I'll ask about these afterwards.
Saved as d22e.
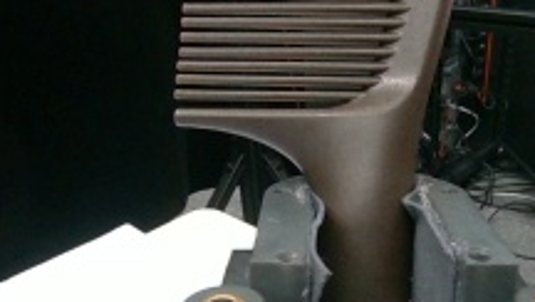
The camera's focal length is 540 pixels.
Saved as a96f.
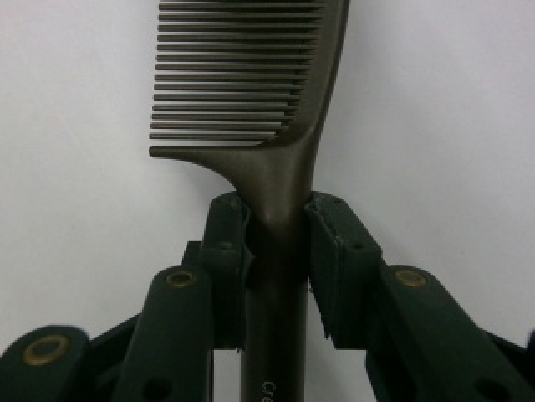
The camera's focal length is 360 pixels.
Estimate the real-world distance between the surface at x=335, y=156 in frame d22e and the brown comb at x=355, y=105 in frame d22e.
1.0 centimeters.
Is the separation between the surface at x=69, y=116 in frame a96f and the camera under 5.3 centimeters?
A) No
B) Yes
A)
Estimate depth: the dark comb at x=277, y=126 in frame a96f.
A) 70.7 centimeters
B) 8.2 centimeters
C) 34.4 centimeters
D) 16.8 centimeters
B)
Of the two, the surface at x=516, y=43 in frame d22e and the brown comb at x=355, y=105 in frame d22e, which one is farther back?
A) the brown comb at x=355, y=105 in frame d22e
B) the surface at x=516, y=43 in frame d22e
B)
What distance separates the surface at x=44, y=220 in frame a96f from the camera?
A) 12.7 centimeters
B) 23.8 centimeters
A)
